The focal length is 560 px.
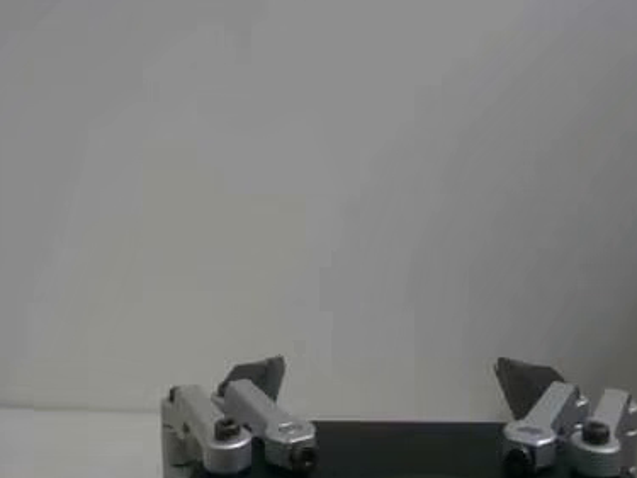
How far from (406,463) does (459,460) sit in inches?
0.56

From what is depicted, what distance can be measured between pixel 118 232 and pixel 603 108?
54.7 cm

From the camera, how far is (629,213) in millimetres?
592

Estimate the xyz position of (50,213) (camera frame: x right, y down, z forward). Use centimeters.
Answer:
(-29.0, -2.8, 63.0)

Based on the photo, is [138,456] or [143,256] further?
[143,256]

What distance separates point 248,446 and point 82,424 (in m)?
0.54

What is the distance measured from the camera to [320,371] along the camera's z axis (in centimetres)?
63.3

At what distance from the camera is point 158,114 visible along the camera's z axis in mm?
611

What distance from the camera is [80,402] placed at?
0.65 m

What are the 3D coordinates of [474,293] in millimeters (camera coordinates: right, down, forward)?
(177, 61, 614)

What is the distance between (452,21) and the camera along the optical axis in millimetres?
577

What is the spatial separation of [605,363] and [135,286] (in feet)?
1.78

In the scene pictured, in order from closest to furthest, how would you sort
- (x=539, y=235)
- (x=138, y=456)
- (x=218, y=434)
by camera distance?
(x=218, y=434)
(x=138, y=456)
(x=539, y=235)

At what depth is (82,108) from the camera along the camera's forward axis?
0.62m

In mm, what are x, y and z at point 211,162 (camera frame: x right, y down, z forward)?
(-114, -83, 614)

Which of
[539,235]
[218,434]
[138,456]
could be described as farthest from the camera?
[539,235]

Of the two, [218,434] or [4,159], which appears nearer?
[218,434]

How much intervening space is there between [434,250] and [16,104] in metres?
0.48

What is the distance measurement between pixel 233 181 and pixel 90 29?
217 mm

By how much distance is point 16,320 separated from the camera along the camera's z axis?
645mm

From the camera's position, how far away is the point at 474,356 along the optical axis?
62.3cm

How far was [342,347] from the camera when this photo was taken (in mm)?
629
